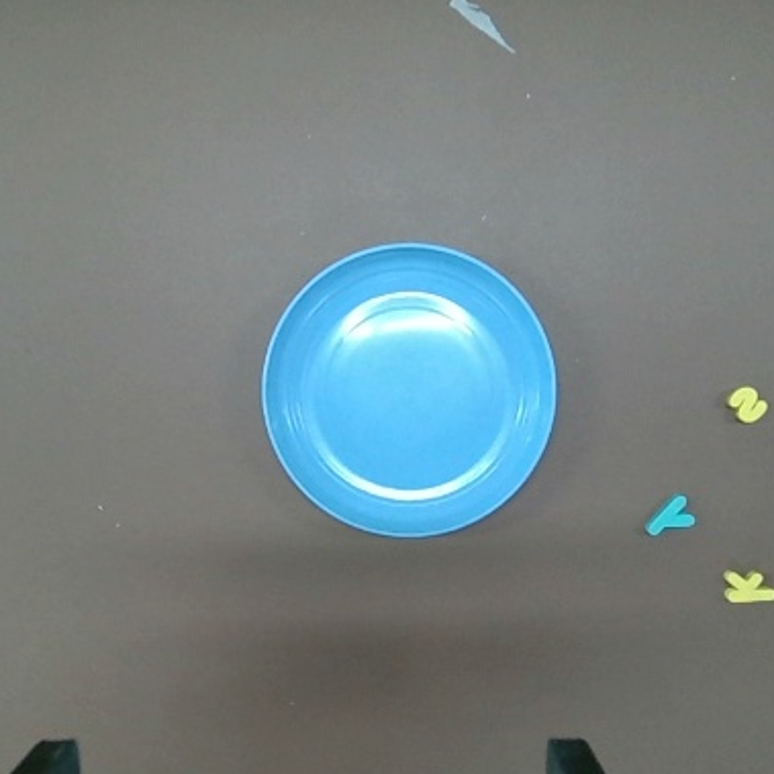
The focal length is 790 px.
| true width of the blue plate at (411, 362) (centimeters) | 19.5 |
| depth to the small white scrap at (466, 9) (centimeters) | 52.8 |
